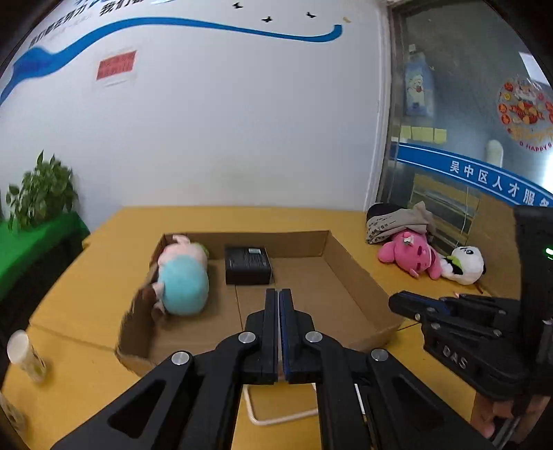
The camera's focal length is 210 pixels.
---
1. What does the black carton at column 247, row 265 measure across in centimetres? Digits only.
10.0
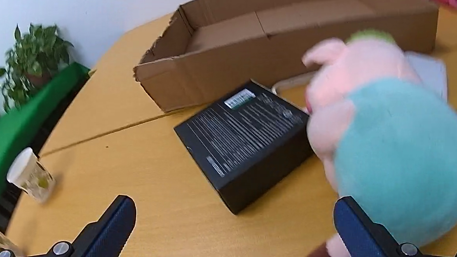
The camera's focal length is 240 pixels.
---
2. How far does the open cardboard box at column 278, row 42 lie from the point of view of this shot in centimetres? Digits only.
24.8
